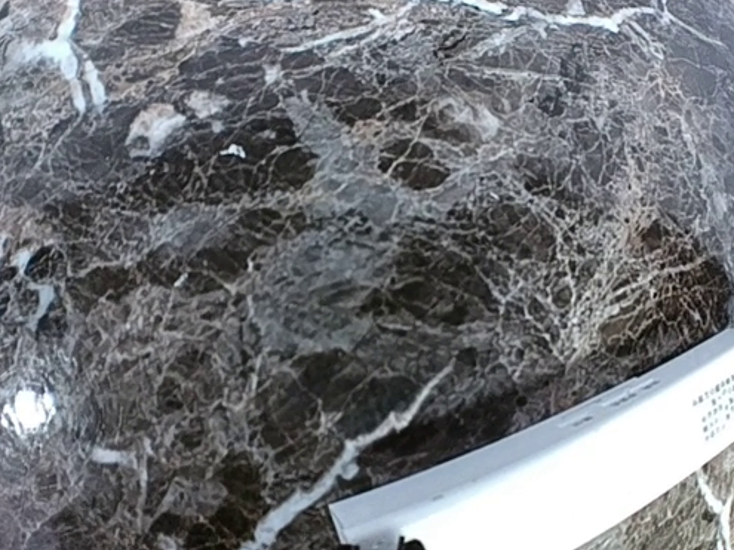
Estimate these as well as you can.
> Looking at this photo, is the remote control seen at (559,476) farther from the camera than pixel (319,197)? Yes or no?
no
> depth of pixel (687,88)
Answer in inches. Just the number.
7
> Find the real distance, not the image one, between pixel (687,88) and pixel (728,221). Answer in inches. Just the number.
2
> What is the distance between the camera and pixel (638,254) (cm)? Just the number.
15
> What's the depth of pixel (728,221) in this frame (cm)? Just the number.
17
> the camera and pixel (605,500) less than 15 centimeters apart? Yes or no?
yes
